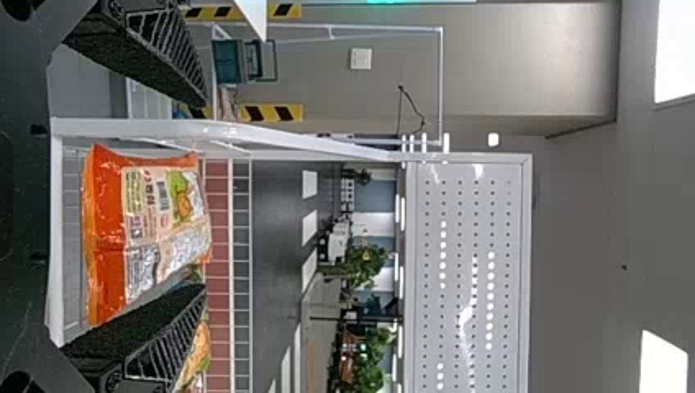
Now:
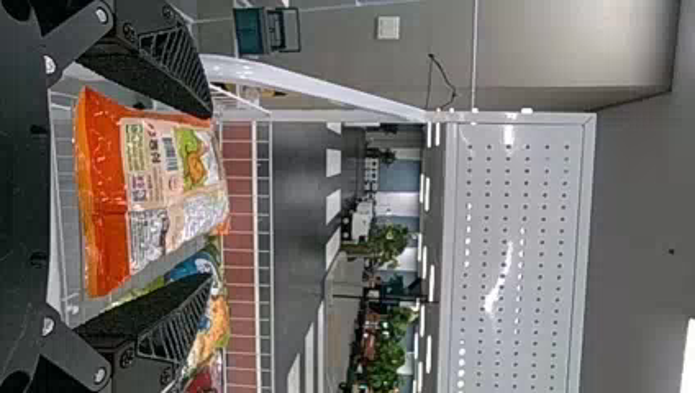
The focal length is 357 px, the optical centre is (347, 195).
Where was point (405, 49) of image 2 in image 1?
[376, 79]
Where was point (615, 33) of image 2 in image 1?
[566, 68]
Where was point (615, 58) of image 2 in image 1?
[567, 90]
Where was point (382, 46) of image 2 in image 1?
[355, 76]
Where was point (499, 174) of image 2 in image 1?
[452, 206]
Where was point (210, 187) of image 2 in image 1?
[196, 221]
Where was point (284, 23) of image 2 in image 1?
[261, 54]
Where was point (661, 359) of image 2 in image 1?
[620, 370]
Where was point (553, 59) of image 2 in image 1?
[512, 90]
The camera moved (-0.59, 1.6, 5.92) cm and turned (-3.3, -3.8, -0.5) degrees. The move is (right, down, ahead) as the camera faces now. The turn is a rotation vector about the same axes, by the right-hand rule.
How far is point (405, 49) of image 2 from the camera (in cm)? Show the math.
Same point in image 1: (376, 79)
Lens distortion: small
Corrected for the turn = (376, 79) rotated by (3.3, 3.8, 0.5) degrees = (402, 55)
Disparity in y = 55 - 49 = 6 px, too small to triangulate
Depth by eye ≈ 206.4 cm
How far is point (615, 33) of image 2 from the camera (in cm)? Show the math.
Same point in image 1: (566, 68)
Lens distortion: small
Corrected for the turn = (566, 68) rotated by (3.3, 3.8, 0.5) degrees = (607, 40)
Disparity in x = 607 - 615 = -8 px, too small to triangulate
Depth by eye ≈ 189.3 cm
